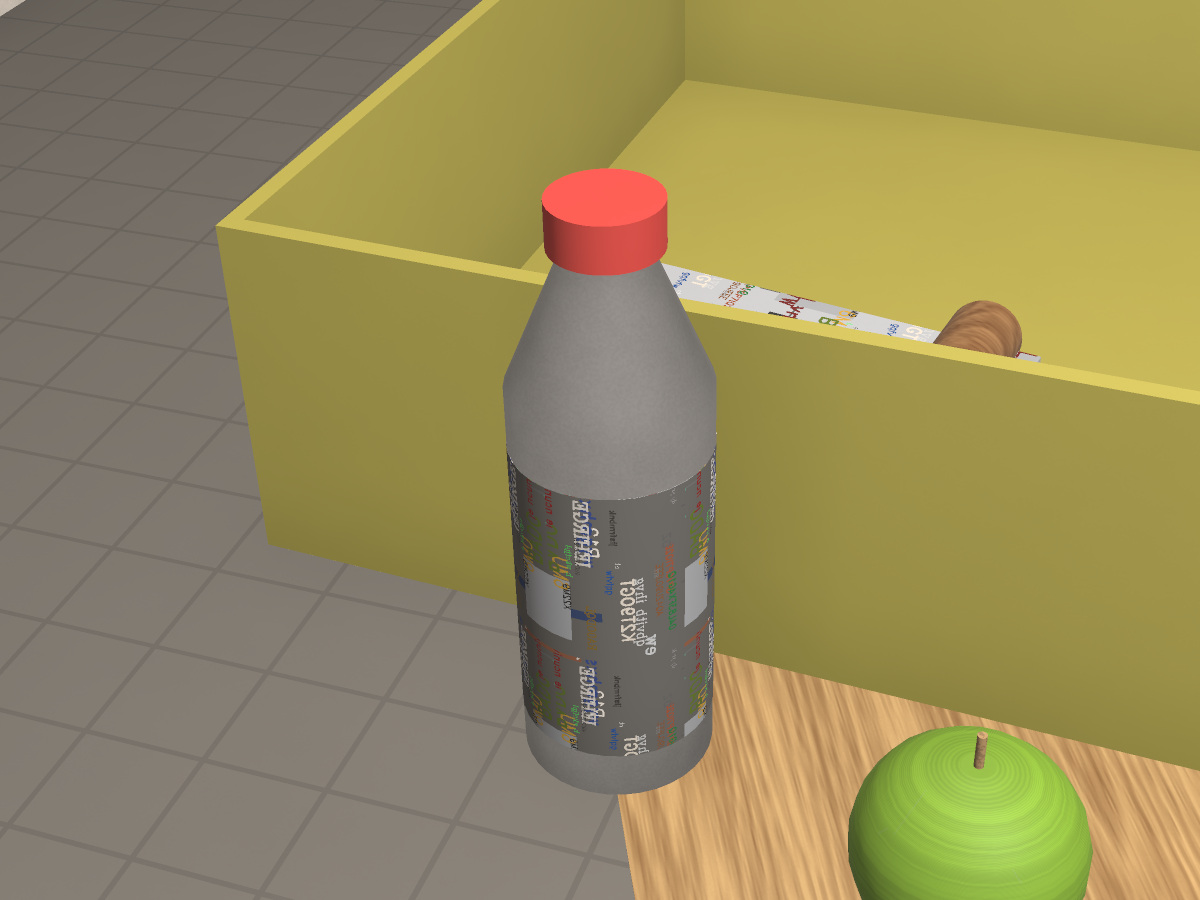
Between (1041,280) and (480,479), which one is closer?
(480,479)

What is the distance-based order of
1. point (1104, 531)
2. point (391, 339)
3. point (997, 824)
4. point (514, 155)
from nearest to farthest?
point (997, 824), point (1104, 531), point (391, 339), point (514, 155)

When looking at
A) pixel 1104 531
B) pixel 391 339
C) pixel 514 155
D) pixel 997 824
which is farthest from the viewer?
pixel 514 155

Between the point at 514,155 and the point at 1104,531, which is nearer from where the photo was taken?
the point at 1104,531

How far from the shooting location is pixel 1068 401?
46.4cm

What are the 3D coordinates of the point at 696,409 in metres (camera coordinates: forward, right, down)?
(0.450, 0.024, -0.010)

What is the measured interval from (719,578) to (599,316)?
0.132 m

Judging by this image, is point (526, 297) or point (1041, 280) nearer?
point (526, 297)

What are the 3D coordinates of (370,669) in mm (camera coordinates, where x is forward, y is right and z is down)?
(558, -70, 67)

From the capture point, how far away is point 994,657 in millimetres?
519

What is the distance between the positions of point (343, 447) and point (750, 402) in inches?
5.54

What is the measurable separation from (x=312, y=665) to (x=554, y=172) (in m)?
0.284

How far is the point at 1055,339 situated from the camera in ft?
2.285

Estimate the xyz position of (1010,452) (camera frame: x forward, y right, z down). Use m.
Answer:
(0.479, 0.108, 0.001)

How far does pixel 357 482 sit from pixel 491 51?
0.640 ft

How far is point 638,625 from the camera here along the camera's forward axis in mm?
476

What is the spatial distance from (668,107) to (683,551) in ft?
1.474

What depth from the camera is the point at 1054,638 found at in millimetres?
507

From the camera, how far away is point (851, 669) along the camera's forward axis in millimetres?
542

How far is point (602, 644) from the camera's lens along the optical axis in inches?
18.88

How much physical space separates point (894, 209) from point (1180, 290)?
0.417 ft

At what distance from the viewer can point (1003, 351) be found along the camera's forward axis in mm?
596

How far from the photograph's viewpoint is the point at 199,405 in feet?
2.231
